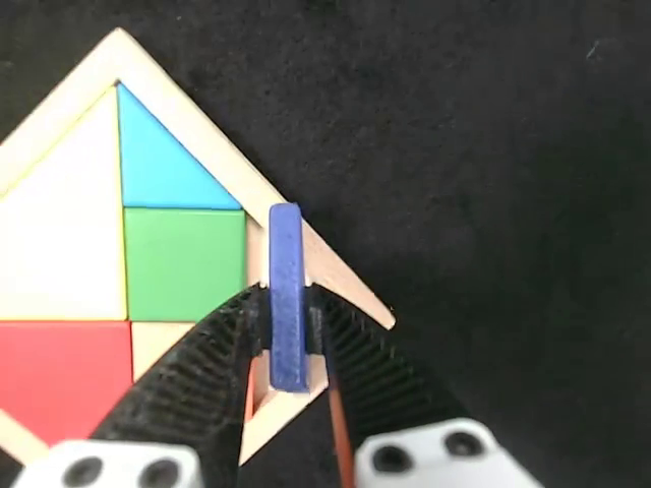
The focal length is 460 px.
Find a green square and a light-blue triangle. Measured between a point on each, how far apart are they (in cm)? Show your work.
Green square: at (186, 254), depth ~ 14.4 cm
Light-blue triangle: at (164, 177), depth ~ 14.1 cm
Gap across the image ~ 2.4 cm
Depth gap = 14.4 - 14.1 = 0.3 cm
Straight-line distance = sqrt(gap across the image**2 + depth gap**2) = sqrt(2.4**2 + 0.3**2) = 2.4 cm
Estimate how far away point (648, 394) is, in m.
0.18
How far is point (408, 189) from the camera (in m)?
0.15
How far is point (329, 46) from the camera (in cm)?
14.0
